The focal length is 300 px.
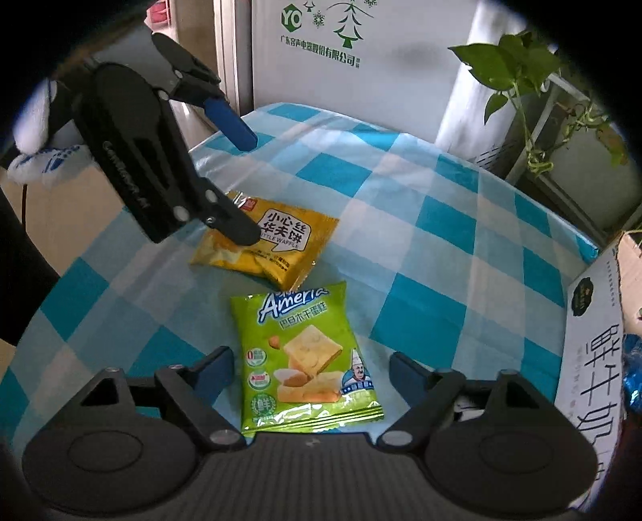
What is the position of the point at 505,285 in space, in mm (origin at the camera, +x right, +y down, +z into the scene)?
(158, 9, 207)

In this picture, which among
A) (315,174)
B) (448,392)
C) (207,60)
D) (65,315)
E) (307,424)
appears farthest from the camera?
(207,60)

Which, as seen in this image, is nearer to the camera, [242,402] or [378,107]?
[242,402]

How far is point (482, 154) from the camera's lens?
43.6 centimetres

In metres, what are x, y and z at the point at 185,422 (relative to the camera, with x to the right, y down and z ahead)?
(-0.030, 0.035, 0.060)

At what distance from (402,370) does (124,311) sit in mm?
169

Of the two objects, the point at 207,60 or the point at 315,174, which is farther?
the point at 207,60

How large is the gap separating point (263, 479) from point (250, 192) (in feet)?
0.729

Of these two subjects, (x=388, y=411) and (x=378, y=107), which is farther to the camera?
(x=378, y=107)

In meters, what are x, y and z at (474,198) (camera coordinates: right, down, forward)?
(0.173, -0.080, 0.277)

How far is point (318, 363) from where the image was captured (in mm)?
147

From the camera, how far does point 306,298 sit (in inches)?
6.48

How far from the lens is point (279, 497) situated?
3.8cm

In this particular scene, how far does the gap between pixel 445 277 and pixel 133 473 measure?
0.213 meters

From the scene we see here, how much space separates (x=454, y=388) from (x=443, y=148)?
0.356 meters

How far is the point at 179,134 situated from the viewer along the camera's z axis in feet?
0.390

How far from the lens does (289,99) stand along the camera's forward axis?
535 millimetres

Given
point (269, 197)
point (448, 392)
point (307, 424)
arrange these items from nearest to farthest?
point (448, 392) → point (307, 424) → point (269, 197)

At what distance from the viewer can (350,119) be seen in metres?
0.349

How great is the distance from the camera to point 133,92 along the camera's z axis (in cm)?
9.7

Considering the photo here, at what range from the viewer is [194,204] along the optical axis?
0.122 meters

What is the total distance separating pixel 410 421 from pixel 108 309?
192 millimetres

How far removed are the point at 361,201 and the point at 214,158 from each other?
0.479 feet
